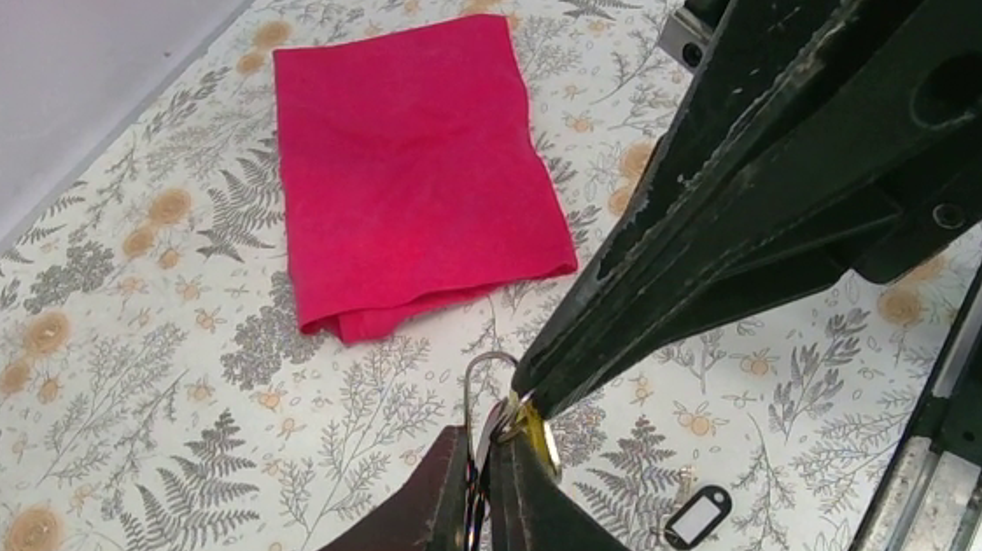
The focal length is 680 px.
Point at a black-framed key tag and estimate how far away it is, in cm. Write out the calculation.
Position in the image: (708, 508)
Opposite edges: (671, 544), (725, 490)
Apparent size = √((725 - 671)² + (544 - 490)²) = 76 px
True size ≈ 4.9 cm
Depth = focal length · true size / apparent size = 680 · 4.9 / 76 = 43.8 cm
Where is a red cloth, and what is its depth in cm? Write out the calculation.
Position in the image: (424, 205)
Opposite edges: (286, 202), (536, 154)
Apparent size = √((536 - 286)² + (202 - 154)²) = 255 px
True size ≈ 20.6 cm
Depth = focal length · true size / apparent size = 680 · 20.6 / 255 = 54.9 cm
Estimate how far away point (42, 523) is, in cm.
48.3
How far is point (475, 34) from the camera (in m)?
0.605
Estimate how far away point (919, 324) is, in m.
0.447
